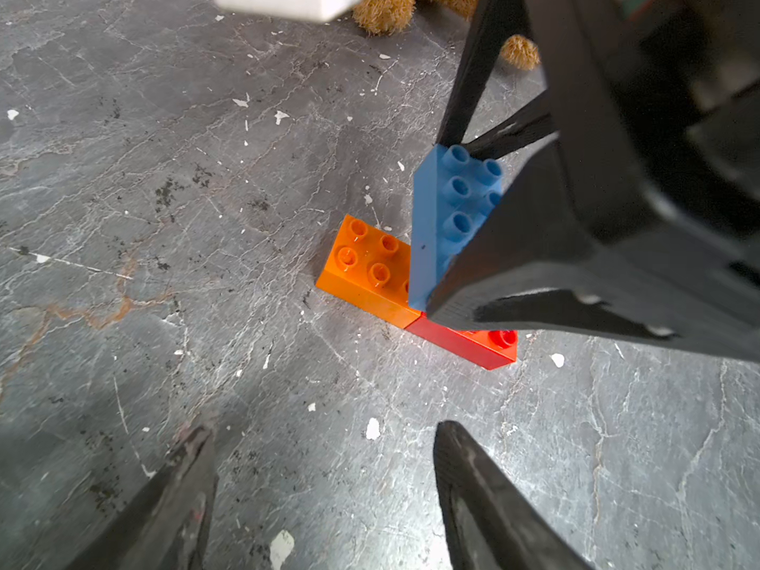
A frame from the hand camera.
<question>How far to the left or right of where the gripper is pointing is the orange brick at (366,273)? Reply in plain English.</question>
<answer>For the orange brick at (366,273): 1.7 centimeters right.</answer>
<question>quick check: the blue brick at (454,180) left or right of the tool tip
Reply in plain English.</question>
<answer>Hmm, right.</answer>
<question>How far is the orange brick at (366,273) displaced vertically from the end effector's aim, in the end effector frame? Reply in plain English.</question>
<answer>Should be 0.5 centimeters up.</answer>
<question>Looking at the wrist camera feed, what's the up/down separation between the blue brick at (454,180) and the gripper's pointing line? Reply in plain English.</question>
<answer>Estimate: 4.7 centimeters up.</answer>
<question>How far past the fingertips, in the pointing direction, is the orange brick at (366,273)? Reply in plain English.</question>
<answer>Roughly 7.8 centimeters ahead of the tips.</answer>
